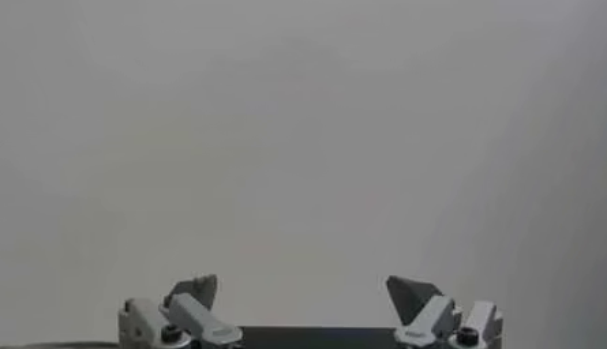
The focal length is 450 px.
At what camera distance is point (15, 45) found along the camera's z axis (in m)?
0.62

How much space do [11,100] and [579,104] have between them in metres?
0.83

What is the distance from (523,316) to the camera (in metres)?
0.68

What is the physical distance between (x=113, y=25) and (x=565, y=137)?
2.236 ft

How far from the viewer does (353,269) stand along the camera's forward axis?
2.169ft

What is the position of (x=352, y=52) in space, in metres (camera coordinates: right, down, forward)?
(0.071, -0.178, 0.661)

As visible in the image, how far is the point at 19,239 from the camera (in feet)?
2.04

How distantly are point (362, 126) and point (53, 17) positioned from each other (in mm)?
470

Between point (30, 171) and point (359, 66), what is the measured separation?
0.50m

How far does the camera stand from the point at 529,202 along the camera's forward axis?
2.219 feet

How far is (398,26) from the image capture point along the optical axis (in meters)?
0.67

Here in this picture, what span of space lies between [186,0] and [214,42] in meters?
0.07

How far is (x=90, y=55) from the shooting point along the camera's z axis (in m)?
0.63

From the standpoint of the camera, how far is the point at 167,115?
640 mm

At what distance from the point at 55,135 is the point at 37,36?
0.14m

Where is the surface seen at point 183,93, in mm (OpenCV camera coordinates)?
(-175, -117, 641)

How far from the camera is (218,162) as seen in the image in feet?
2.12

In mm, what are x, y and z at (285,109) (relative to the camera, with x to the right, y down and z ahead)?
(-27, -94, 654)
